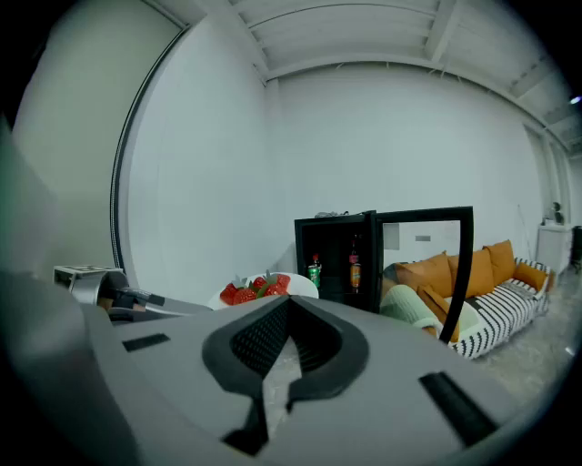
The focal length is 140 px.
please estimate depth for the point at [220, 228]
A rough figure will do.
Approximately 0.60 m.
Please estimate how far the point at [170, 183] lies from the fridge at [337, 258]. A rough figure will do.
Approximately 0.89 m.
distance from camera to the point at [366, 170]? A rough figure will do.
Approximately 0.88 m.
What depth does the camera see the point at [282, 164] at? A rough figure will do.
Approximately 1.05 m.
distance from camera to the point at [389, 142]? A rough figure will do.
Approximately 0.78 m.
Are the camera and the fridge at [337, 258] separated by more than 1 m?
No.
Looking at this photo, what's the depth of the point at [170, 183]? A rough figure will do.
Approximately 0.38 m.
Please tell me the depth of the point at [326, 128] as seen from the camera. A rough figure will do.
Approximately 0.92 m.
